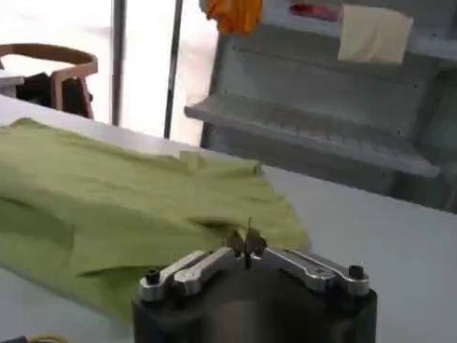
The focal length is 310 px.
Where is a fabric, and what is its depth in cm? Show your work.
Location: (375, 28)
Endpoints: (341, 32), (408, 38)
Span in the image = √((408 − 341)² + (38 − 32)²) = 67 px
Real span ≈ 19.3 cm
Depth = focal length × real span ÷ span in the image = 310 × 19.3 ÷ 67 = 89.3 cm
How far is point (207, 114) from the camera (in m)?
1.113
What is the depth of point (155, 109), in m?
1.840
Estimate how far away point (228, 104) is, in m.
1.268
